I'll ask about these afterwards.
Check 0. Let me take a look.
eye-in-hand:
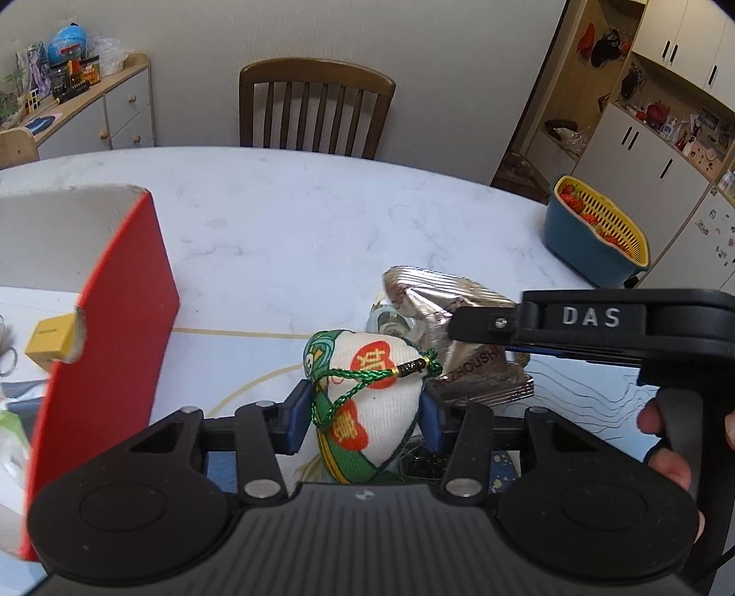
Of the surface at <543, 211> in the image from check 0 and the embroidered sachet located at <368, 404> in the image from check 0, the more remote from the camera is the surface at <543, 211> in the image from check 0.
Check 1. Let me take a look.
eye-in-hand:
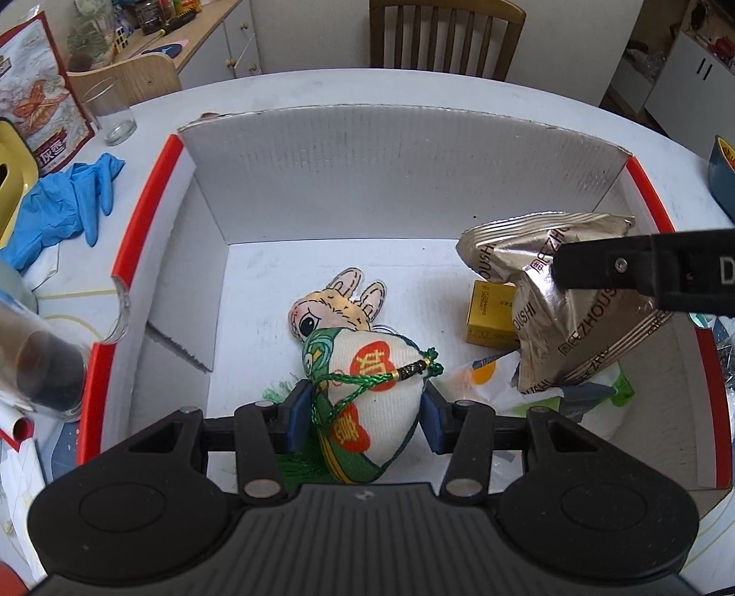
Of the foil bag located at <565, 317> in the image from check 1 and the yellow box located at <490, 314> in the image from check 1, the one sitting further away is the yellow box.
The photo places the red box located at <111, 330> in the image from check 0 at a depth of 14 cm.
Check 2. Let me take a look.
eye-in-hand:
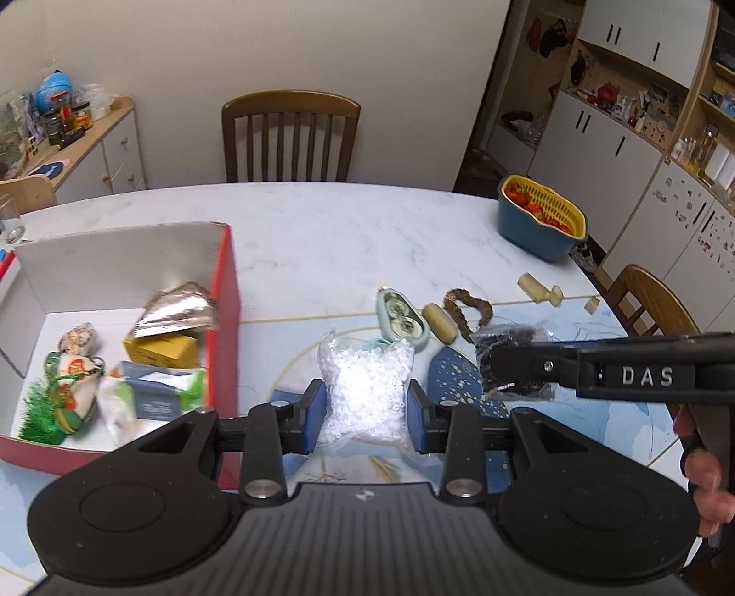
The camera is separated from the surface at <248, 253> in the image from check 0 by 30 cm.
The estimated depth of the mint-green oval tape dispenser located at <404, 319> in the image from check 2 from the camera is 37 cm.
